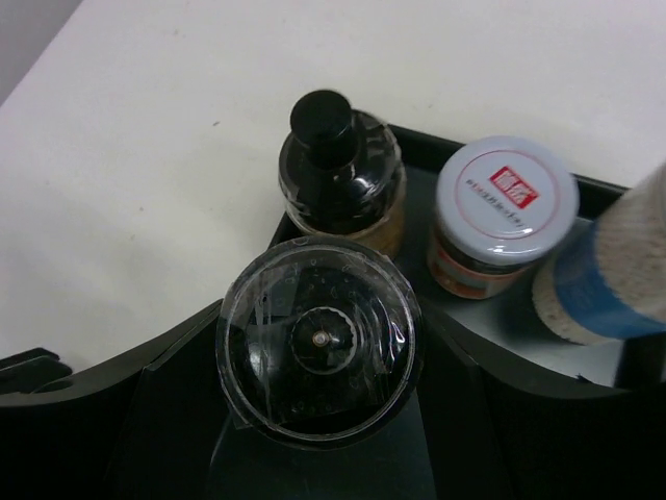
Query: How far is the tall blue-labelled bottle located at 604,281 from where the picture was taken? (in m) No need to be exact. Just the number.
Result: 0.17
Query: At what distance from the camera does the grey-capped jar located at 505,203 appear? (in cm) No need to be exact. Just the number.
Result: 18
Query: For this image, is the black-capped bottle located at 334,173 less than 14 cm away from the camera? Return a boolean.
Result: False
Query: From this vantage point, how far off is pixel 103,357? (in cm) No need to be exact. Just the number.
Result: 29
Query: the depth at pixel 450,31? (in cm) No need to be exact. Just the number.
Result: 33
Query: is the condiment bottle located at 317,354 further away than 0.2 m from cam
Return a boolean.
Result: False
